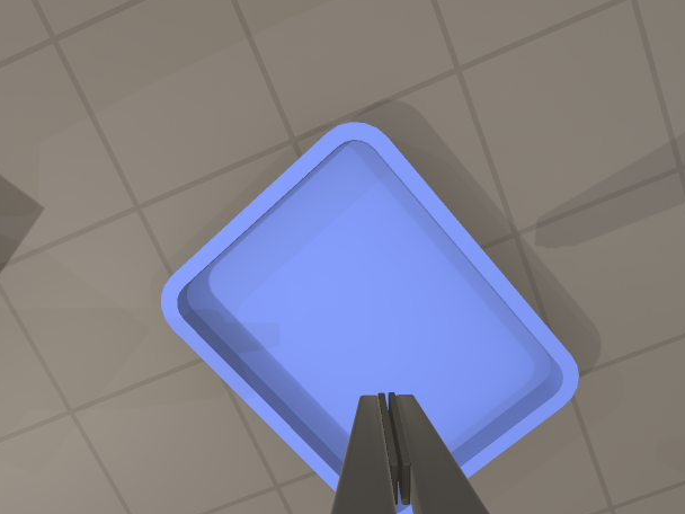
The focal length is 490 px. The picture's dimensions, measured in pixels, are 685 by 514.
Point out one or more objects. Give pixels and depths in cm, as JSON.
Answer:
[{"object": "tray", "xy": [366, 310], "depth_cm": 16.5}]

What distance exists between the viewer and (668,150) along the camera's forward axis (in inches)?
6.15

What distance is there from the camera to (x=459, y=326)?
0.542 feet

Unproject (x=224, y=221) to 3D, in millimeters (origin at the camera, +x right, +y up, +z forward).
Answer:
(-39, 12, 162)

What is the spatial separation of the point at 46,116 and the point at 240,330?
9.2 centimetres

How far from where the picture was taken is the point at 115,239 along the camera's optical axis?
0.164 meters

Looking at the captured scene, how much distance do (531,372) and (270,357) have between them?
0.295 feet

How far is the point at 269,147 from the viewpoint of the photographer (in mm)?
158

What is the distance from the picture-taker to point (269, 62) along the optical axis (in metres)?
0.153

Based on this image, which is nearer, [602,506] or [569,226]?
[569,226]

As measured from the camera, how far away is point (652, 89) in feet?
0.501

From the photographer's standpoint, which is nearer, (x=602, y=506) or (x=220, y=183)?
(x=220, y=183)

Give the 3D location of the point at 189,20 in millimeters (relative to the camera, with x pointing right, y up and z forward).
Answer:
(-47, 72, 151)

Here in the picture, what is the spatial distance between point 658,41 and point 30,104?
0.645ft

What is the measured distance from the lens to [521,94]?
0.154 meters

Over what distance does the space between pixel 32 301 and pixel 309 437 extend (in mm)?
106

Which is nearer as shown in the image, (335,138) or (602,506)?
(335,138)

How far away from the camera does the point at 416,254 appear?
0.527 feet
